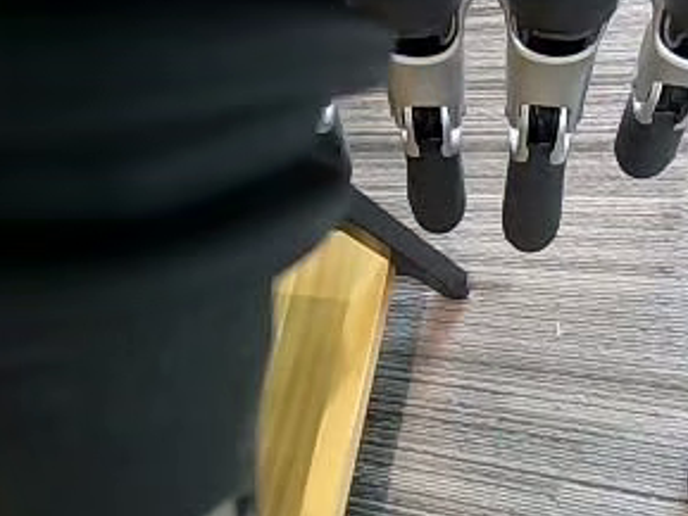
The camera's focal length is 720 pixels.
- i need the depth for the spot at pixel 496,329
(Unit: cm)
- 59.5 centimeters
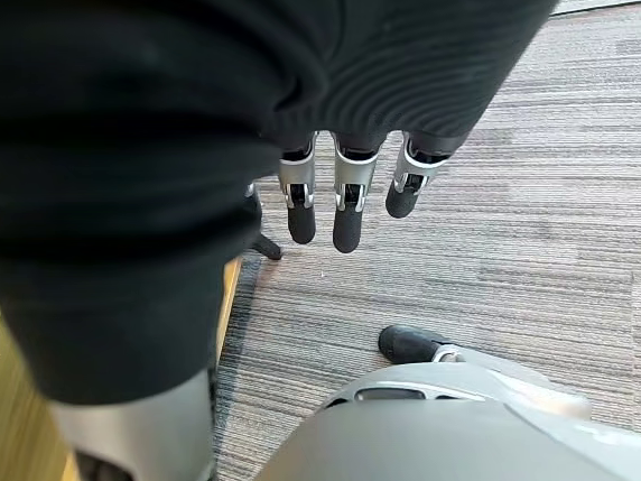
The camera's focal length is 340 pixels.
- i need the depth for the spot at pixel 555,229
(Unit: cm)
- 50.0 centimeters
